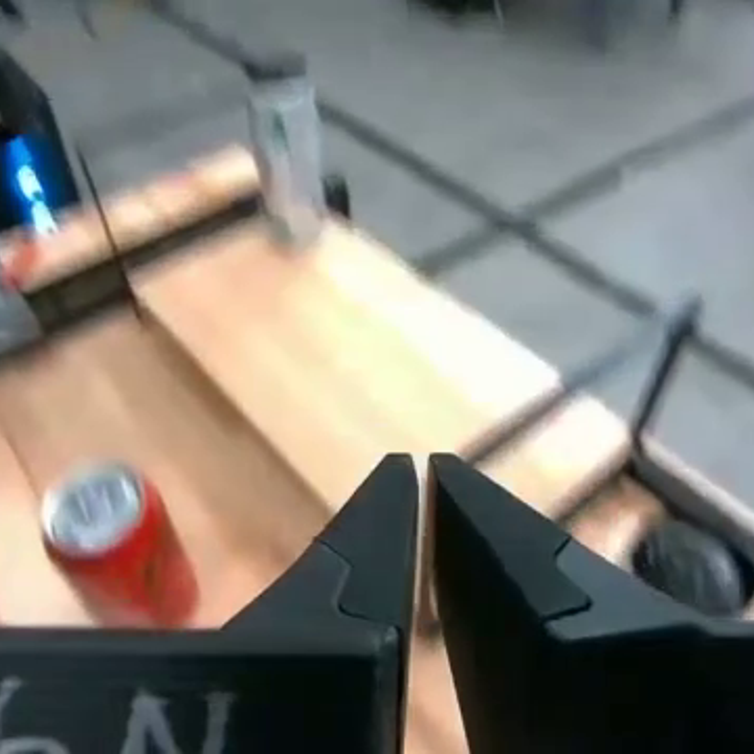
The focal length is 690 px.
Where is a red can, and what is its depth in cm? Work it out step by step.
Pixel: (112, 543)
Edges: (83, 590), (164, 508)
Size in the image = √((164 - 83)² + (590 - 508)²) = 115 px
Real size ≈ 5.8 cm
Distance from the camera = focal length · real size / size in the image = 690 · 5.8 / 115 = 34.8 cm
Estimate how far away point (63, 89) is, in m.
2.946
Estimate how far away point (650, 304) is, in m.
1.864
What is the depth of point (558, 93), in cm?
274.9
